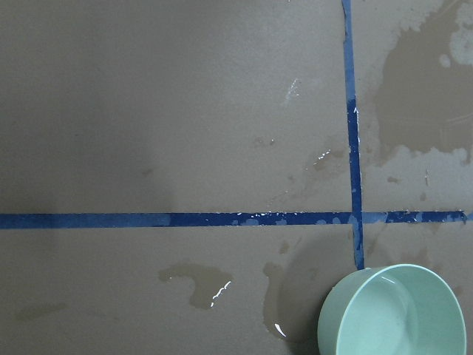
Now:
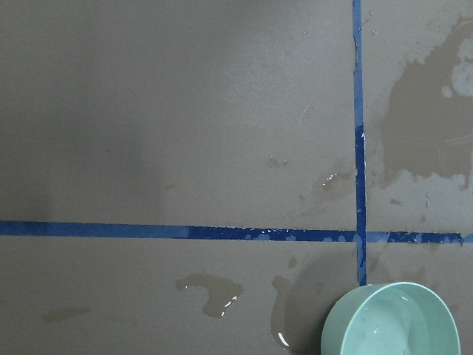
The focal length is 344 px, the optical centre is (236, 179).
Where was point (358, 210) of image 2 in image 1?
[353, 190]
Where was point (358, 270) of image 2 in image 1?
[355, 253]
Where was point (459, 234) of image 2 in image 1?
[462, 212]
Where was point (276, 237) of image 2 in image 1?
[265, 221]
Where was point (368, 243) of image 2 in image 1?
[365, 225]
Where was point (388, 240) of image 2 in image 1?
[386, 221]
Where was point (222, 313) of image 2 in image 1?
[211, 304]
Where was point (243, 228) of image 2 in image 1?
[230, 213]
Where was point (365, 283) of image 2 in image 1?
[363, 267]
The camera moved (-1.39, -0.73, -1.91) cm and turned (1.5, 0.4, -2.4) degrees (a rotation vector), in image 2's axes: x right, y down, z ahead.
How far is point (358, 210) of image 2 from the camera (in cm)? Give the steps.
Match in image 1: (353, 190)
Lens distortion: small
Without the rotation = (353, 190) rotated by (-1.5, -0.4, 2.4) degrees = (350, 204)
Parallax in x = 350 - 358 = -8 px, too small to triangulate
Depth ~ 31.9 cm
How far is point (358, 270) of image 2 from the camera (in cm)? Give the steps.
Match in image 1: (355, 253)
Lens distortion: small
Without the rotation = (355, 253) rotated by (-1.5, -0.4, 2.4) degrees = (350, 267)
Parallax in x = 350 - 358 = -8 px, too small to triangulate
Depth ~ 31.2 cm
